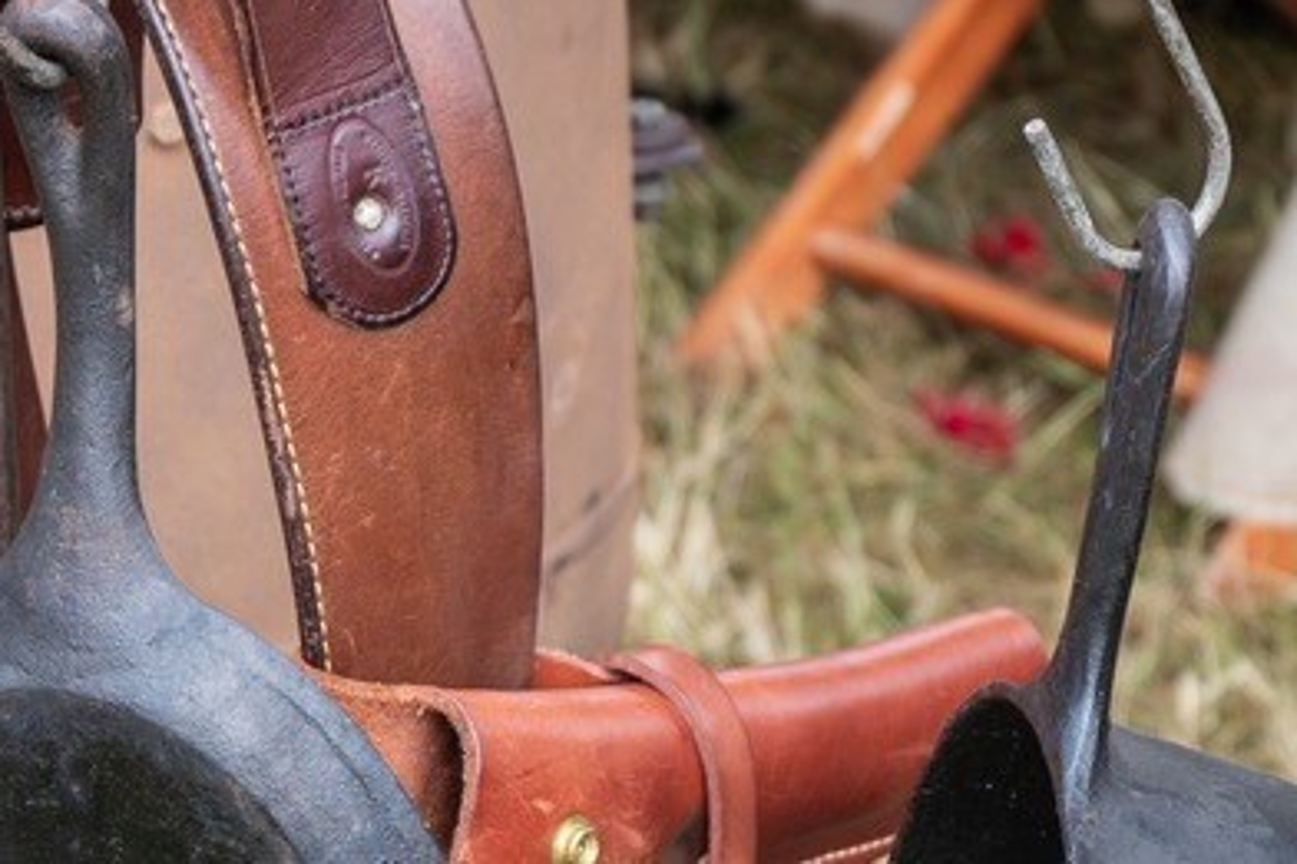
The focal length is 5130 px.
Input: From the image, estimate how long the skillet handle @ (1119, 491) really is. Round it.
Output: around 0.13 meters
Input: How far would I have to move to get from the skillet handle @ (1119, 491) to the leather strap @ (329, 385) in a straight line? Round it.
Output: around 0.18 meters
